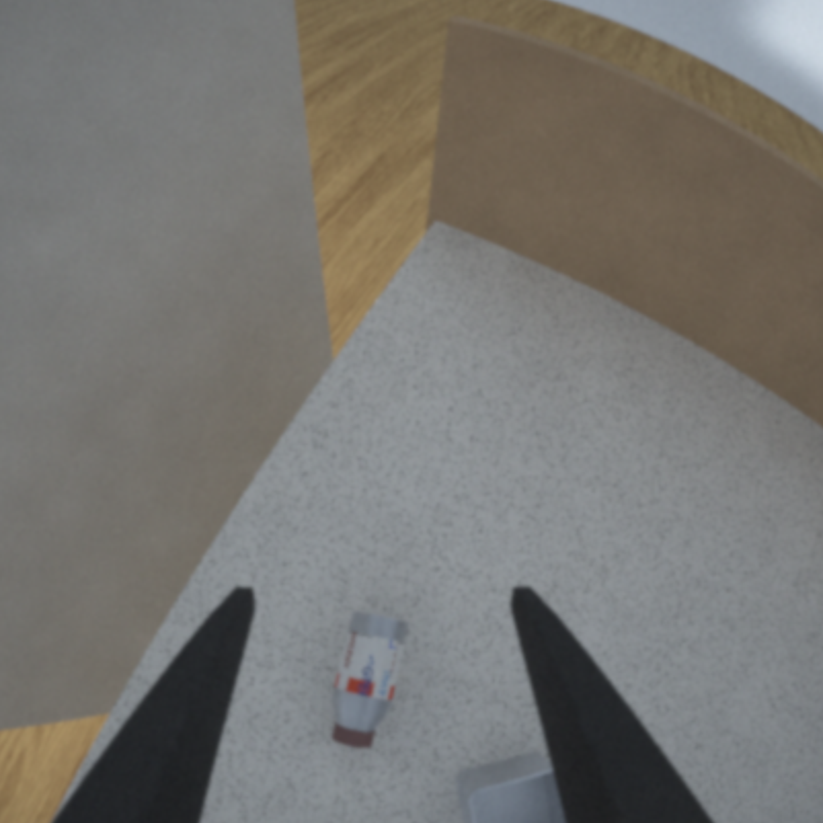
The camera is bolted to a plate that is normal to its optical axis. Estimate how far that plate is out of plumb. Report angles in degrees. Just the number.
63
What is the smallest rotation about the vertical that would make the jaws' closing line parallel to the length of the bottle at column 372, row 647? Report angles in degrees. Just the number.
78
